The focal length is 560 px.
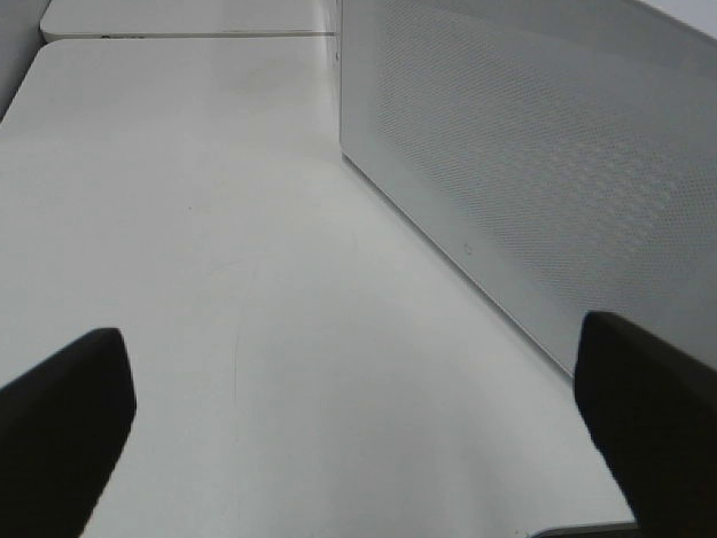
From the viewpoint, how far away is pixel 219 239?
477mm

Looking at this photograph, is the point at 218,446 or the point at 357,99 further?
the point at 357,99

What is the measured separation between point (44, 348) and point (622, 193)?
388 millimetres

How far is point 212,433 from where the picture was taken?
1.222ft

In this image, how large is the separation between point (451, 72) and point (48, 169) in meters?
0.386

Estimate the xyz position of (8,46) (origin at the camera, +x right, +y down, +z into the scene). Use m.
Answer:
(-0.380, -0.242, 0.609)

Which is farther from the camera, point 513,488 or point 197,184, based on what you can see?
point 197,184

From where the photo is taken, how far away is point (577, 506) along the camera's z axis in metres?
0.352

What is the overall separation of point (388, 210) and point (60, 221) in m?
0.281

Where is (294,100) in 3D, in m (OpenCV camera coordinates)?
(-0.069, -0.182, 0.603)

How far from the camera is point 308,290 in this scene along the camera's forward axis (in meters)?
0.446

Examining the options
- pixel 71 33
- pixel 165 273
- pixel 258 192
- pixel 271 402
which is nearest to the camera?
pixel 271 402

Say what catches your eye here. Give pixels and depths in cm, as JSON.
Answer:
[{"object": "dotted white microwave panel", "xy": [530, 168], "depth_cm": 33.5}]

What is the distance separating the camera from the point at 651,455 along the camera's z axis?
0.328ft

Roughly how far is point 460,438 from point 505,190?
0.536 feet

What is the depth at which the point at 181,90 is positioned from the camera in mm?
609

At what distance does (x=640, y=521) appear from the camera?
0.105 metres

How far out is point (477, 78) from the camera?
0.340 metres
